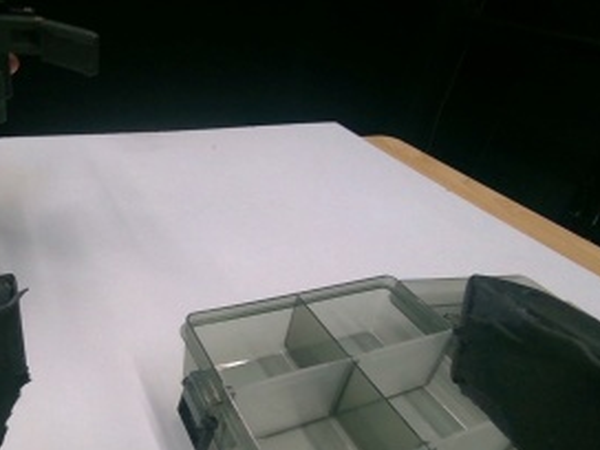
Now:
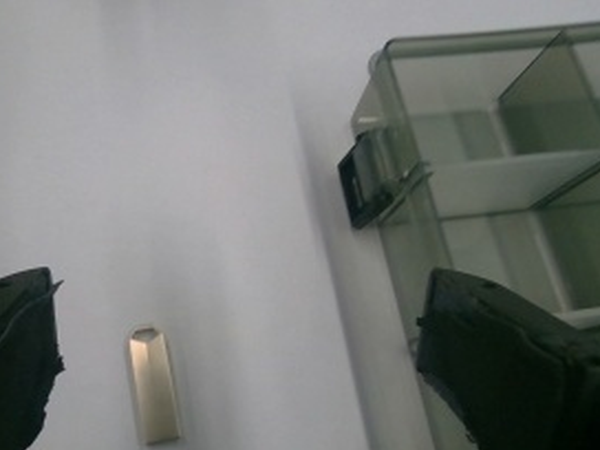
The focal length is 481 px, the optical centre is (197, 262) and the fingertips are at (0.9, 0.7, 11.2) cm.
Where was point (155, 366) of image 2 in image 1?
out of view
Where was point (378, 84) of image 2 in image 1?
[189, 345]
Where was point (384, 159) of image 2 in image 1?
[202, 392]
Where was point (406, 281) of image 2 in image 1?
out of view
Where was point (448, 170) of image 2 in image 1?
[248, 389]
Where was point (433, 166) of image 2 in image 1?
[234, 388]
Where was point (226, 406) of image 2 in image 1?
out of view
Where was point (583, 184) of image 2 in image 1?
[347, 388]
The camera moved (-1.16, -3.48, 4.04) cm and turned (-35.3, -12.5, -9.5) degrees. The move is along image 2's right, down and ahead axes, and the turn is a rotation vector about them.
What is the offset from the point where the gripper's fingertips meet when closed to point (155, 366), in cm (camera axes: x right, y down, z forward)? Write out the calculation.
Match in image 1: out of view, so can't triangulate
Depth ≈ 16.3 cm
Right of the camera = (x - centre x) · depth / focal length = (155 - 197) · 16.3 / 481 = -1.4 cm
Down from the camera = (y - centre y) · depth / focal length = (366 - 262) · 16.3 / 481 = 3.5 cm
From the fingertips = (right, down, depth) - fingertips = (-1.4, 3.5, 16.3) - (0.9, 0.7, 11.2) = (-2.3, 2.8, 5.1) cm
Between the fingers? no
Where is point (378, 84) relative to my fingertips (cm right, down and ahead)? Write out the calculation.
Match in image 1: (189, 345)
Lens distortion: small
Without the rotation = (189, 345) rotated by (35.3, 12.5, 9.5) degrees = (315, 38)
Shift in x = 315 - 378 = -63 px
Pixels from centre = 315 - 197 = 118 px
Depth = (focal length · move right - pixels from centre · move ahead) / shift = (481 · (-1.16) - 118 · 4.04) / (-63) = (-557.96 - 476.72) / (-63) = -1034.68 / (-63) = 16.4 cm
Right of the camera = (x - centre x) · depth / focal length = (378 - 197) · 16.4 / 481 = 6.2 cm
Down from the camera = (y - centre y) · depth / focal length = (84 - 262) · 16.4 / 481 = -6.1 cm
From the fingertips = (right, down, depth) - fingertips = (6.2, -6.1, 16.4) - (0.9, 0.7, 11.2) = (5.3, -6.8, 5.2) cm
Between the fingers? no
